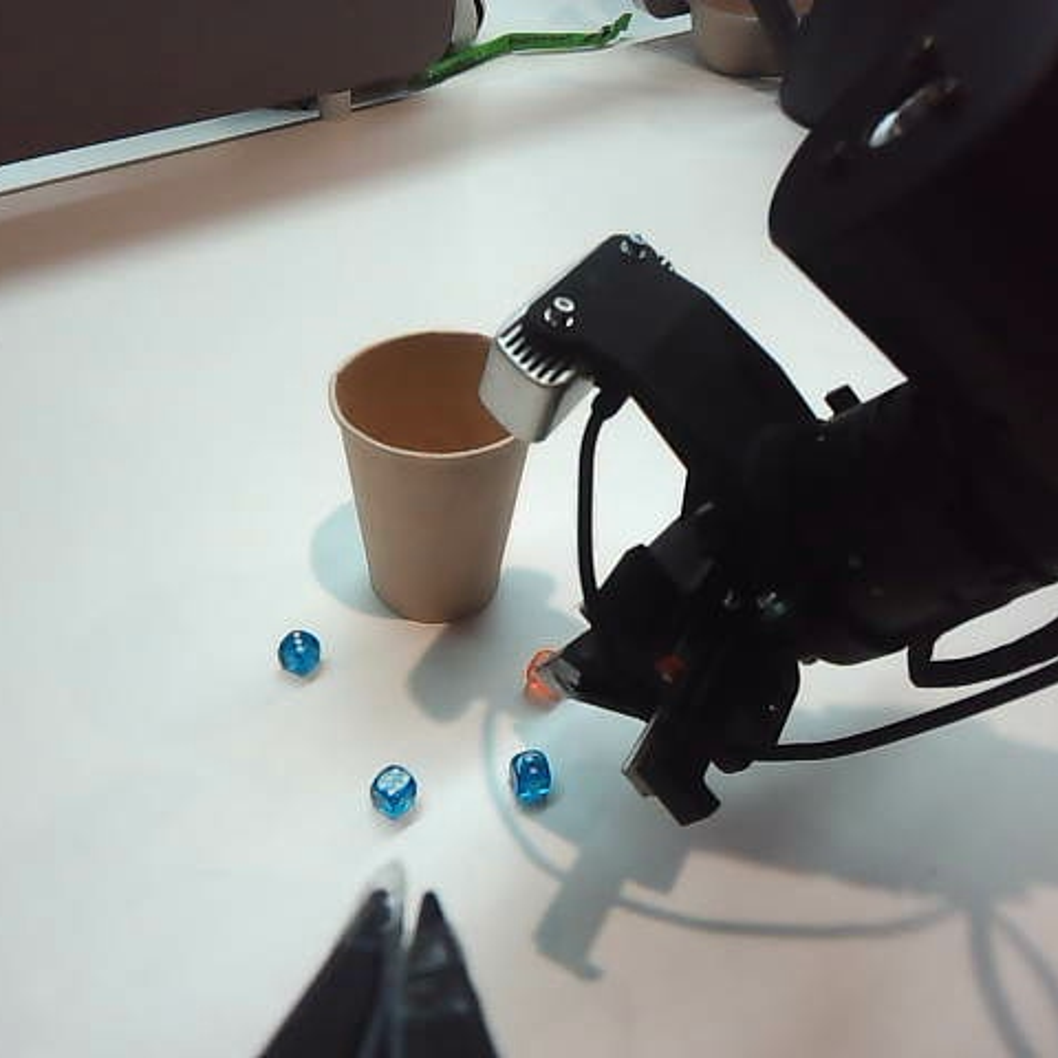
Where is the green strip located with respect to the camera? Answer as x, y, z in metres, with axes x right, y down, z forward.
(0.015, -0.412, 0.846)

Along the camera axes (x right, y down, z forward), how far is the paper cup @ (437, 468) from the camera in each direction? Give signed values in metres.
(-0.019, -0.020, 0.321)

